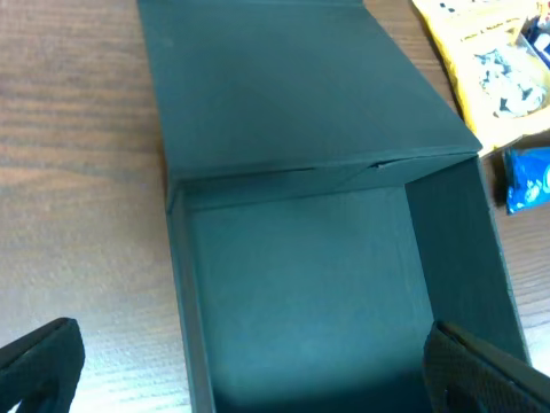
<question>Would the surface at (452,271) be more than 17 inches from the camera in this shot? (Y/N)</question>
<answer>N</answer>
<question>The surface at (393,303) or the surface at (240,368), farther from camera? Reply in plain English.</question>
<answer>That would be the surface at (393,303).</answer>
<question>Estimate how far the surface at (219,281) lies from the surface at (378,295) in the physical scene. Give it in inches. No need to be exact. Reply in plain English.</question>
<answer>Approximately 5 inches.</answer>
<question>Next: the surface at (378,295) or the surface at (67,264), which is closer to the camera? Reply in plain English.</question>
<answer>Should be the surface at (67,264).</answer>
<question>What is the distance between the camera and the surface at (297,77)? Give it in inches. No need to be exact. Reply in plain English.</question>
<answer>The depth is 10 inches.</answer>
